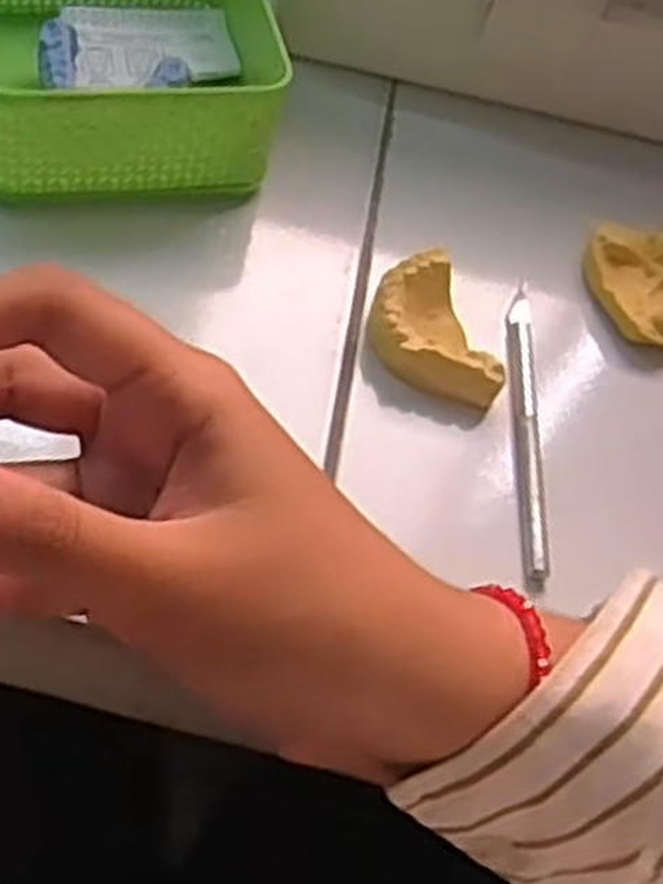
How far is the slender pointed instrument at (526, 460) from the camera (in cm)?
43.0
